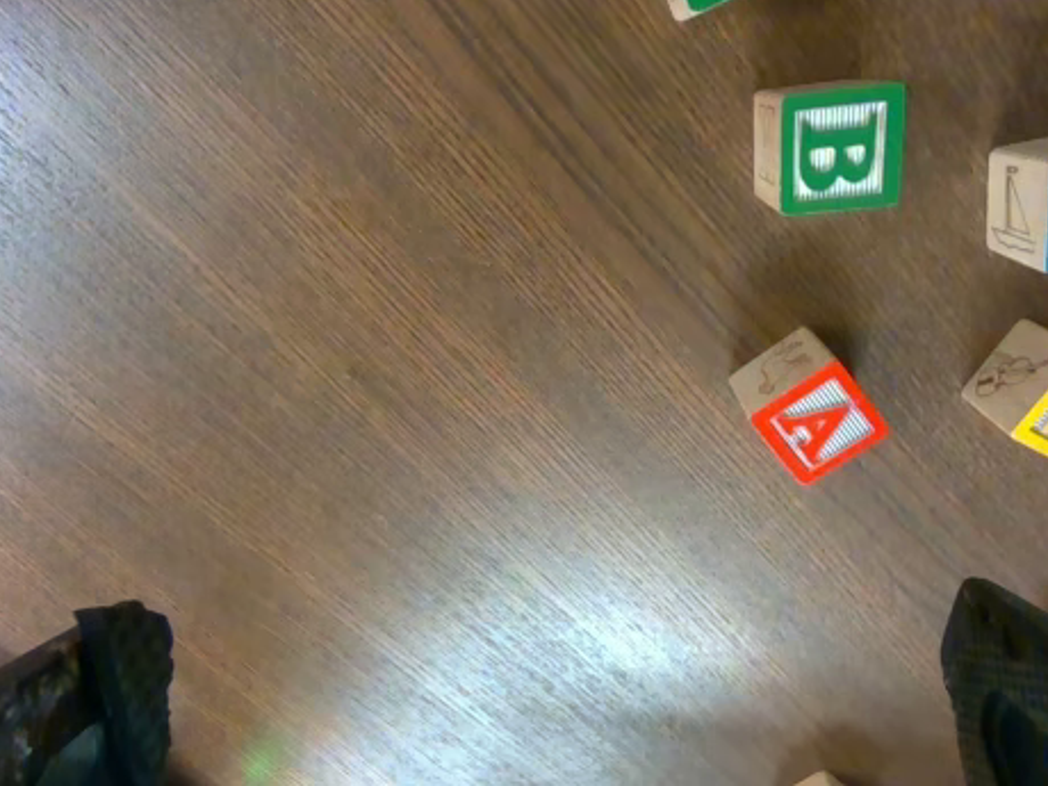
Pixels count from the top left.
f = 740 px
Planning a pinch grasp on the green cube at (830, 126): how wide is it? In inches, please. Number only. 1.4
